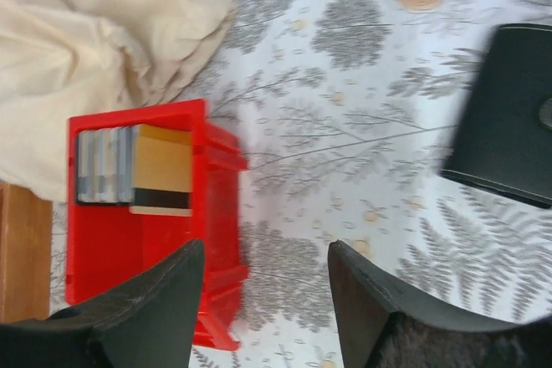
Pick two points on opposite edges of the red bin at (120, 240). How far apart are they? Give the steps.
Physical span ≈ 12.7 cm
Opposite edges: (68, 222), (238, 225)
Span in pixels = sqrt((238 - 68)^2 + (225 - 222)^2) = 170 px
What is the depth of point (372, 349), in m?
0.087
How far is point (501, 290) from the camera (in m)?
0.241
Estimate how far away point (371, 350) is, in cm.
8.8
